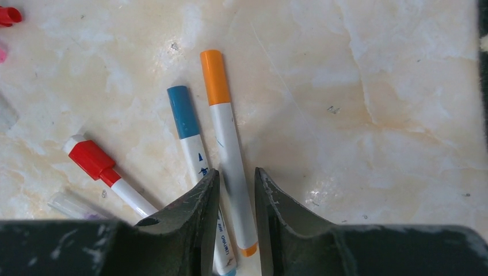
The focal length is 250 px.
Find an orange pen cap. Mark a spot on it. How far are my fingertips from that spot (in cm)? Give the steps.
Where the fingertips would meet: pixel (237, 174), depth ≈ 14.9 cm
Orange pen cap: pixel (210, 56), depth ≈ 14.0 cm
Forward = object depth − fingertip depth = 14.0 − 14.9 = -0.9 cm
Right of the fingertips ≈ -1.5 cm
Down from the fingertips ≈ -6.8 cm
Distance = √(forward² + right² + down²) = √((-0.9)² + (-1.5)² + (-6.8)²) = 7.0 cm
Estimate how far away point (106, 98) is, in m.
0.160
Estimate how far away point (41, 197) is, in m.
0.176
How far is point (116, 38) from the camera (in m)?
0.154
